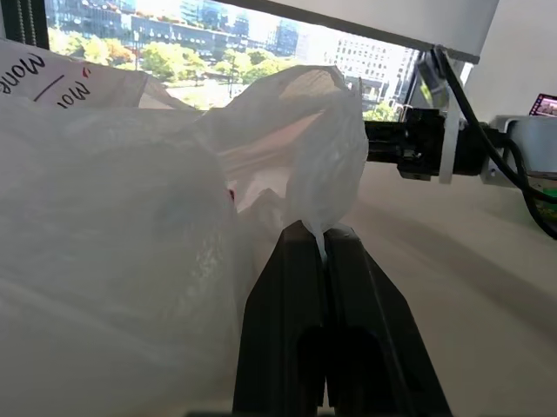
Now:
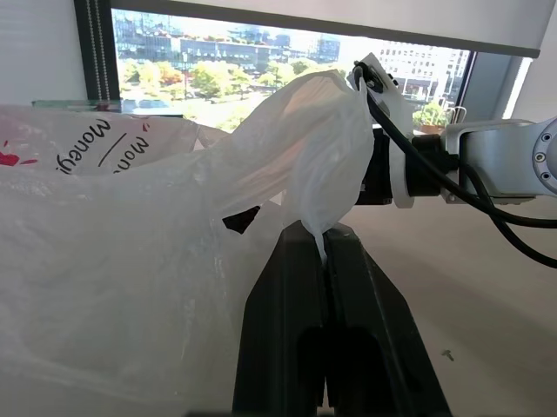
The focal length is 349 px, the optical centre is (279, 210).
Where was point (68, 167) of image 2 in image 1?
out of view
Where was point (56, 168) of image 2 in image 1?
out of view
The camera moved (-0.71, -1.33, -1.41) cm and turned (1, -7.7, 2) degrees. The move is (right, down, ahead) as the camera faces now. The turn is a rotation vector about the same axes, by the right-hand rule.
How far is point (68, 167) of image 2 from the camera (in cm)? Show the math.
Match in image 1: out of view, so can't triangulate
Depth by eye: about 13.4 cm
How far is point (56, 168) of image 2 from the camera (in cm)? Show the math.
Match in image 1: out of view, so can't triangulate
Depth by eye: about 13.2 cm
